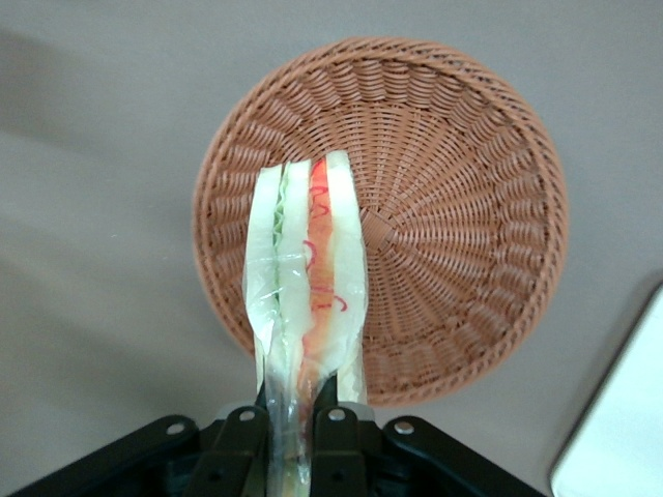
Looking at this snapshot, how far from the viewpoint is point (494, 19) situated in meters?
0.328

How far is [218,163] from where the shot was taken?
309mm

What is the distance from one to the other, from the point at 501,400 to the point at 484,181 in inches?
8.52

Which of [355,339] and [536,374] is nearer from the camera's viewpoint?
[355,339]

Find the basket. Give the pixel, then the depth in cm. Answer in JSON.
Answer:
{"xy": [457, 208], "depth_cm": 34.3}

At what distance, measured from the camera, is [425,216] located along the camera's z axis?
347 mm

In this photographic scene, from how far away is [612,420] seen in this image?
39.0 centimetres

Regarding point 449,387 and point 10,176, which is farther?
point 10,176

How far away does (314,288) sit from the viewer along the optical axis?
15.5cm

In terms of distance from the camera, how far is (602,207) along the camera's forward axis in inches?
13.90

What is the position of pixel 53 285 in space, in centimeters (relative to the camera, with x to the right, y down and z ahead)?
(-28.0, 3.1, 39.8)

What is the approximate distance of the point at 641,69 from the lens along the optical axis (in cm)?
32.9

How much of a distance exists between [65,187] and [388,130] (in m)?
0.305

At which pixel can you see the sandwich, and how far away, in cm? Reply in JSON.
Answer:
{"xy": [308, 280], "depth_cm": 15.8}

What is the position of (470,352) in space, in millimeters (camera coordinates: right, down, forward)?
(115, 83, 338)

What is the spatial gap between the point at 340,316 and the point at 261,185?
8.9 centimetres

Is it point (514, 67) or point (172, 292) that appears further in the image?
point (172, 292)

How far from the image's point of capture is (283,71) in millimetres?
291

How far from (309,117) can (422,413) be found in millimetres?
303
